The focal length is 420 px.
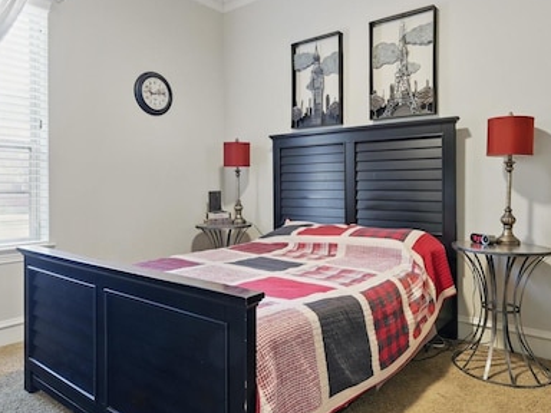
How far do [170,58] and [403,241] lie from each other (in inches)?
103

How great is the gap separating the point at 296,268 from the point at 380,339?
0.65 m

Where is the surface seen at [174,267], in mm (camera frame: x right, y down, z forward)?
(-552, 329, 2343)

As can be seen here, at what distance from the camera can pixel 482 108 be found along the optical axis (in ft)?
8.95

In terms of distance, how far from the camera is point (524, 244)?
99.9 inches

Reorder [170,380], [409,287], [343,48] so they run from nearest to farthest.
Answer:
1. [170,380]
2. [409,287]
3. [343,48]

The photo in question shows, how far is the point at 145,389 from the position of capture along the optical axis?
1582mm

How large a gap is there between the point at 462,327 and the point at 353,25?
240 cm

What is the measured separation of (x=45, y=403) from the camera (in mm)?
2117

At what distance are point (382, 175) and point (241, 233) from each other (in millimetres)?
1627

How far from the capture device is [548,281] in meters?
2.58

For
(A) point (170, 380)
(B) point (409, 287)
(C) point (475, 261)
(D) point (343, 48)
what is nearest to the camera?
(A) point (170, 380)

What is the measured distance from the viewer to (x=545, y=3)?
247cm

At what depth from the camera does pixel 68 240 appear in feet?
10.4

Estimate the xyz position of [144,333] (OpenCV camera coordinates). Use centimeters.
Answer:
(-48, 46, 158)

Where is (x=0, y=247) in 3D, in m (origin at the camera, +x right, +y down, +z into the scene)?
(-1.83, 0.27, 2.85)

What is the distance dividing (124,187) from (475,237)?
2640 mm

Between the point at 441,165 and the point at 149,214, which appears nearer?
the point at 441,165

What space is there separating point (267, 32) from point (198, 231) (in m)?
2.00

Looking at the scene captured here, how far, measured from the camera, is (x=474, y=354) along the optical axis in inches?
104

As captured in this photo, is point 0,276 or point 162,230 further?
point 162,230

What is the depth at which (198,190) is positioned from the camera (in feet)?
13.4

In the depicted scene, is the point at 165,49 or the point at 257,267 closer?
the point at 257,267
